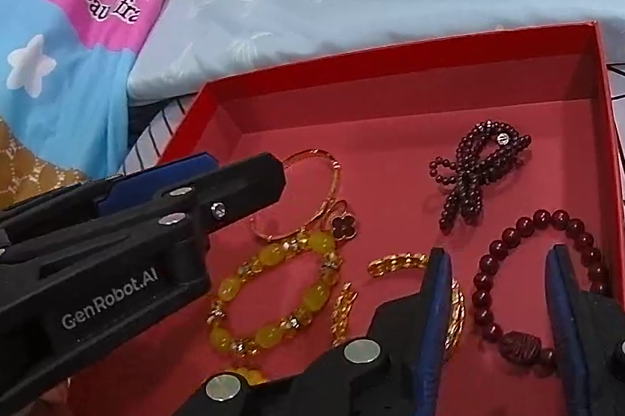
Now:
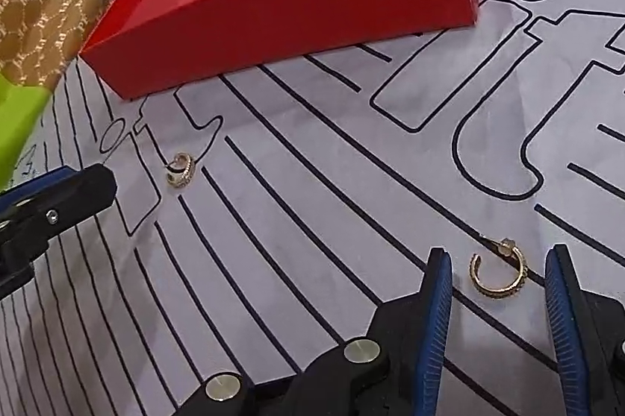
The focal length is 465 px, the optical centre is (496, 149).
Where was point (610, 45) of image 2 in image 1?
out of view
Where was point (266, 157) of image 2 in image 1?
out of view
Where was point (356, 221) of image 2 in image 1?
out of view
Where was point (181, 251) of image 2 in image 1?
out of view
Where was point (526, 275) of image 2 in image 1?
out of view
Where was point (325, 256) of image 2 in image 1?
out of view
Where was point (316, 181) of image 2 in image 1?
out of view
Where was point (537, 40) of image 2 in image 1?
out of view
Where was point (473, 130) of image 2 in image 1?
out of view
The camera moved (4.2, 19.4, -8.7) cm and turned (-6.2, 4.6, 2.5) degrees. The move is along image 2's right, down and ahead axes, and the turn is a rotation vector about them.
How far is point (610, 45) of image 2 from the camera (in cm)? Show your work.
In image 1: out of view, so can't triangulate
Depth ≈ 17.8 cm
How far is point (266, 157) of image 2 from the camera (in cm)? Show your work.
In image 1: out of view, so can't triangulate
Depth ≈ 18.0 cm
